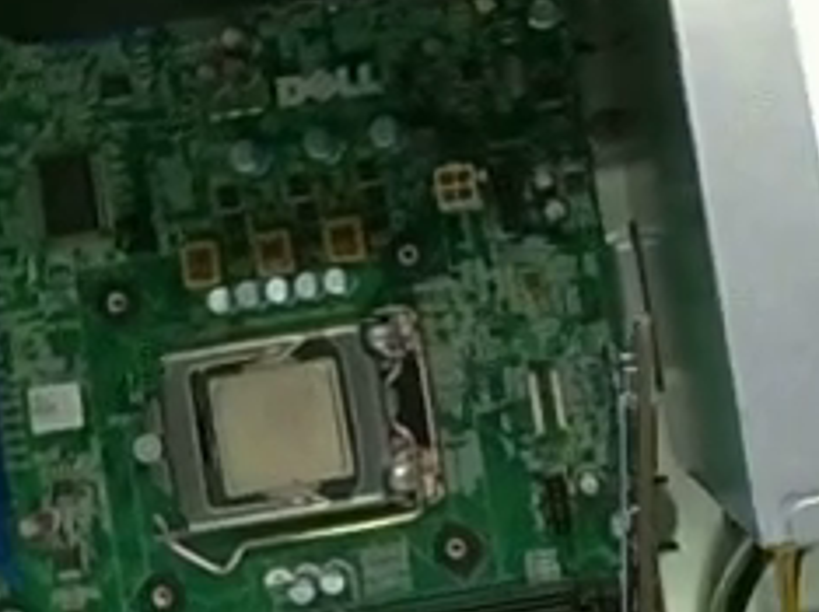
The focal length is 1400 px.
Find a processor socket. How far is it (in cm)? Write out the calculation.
Position in the image: (295, 431)
Endpoints: (170, 461), (431, 408)
Size in the image = √((431 − 170)² + (461 − 408)²) = 266 px
Actual size ≈ 6.6 cm
Depth = focal length × actual size ÷ size in the image = 1400 × 6.6 ÷ 266 = 34.7 cm
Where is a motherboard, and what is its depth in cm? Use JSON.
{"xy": [141, 386], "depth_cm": 34.9}
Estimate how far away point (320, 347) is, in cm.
34.4
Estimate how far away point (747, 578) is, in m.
0.342
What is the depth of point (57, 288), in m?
0.350
